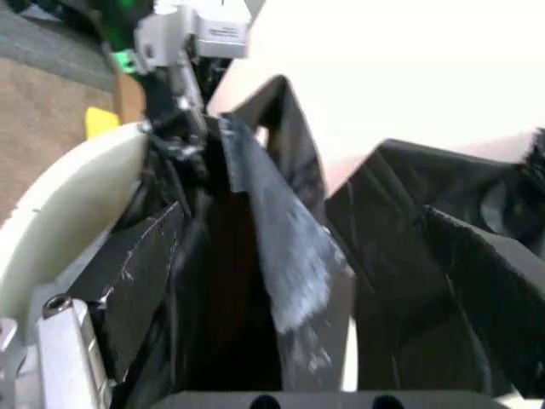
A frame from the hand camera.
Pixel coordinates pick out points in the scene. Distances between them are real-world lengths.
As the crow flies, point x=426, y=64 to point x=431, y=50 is 1.6cm.
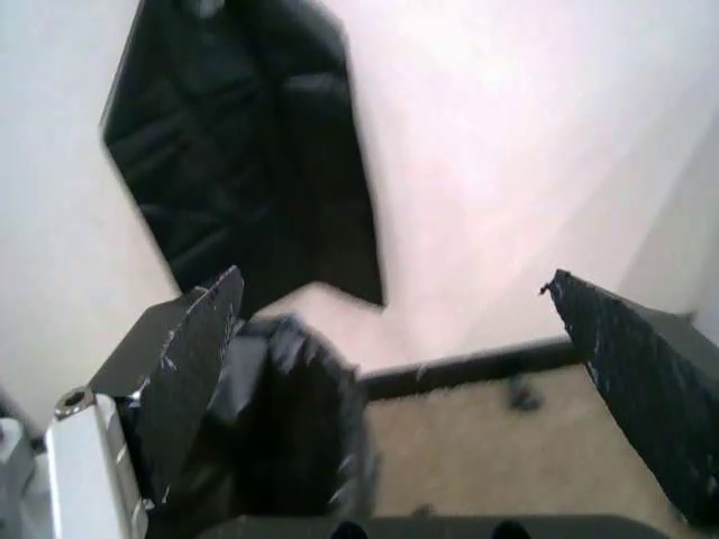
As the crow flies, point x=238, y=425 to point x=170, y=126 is 26.2cm.
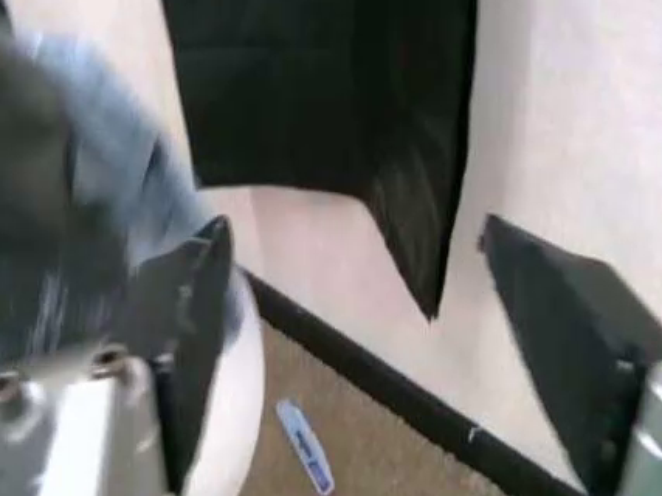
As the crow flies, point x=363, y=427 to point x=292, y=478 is 9.4cm.
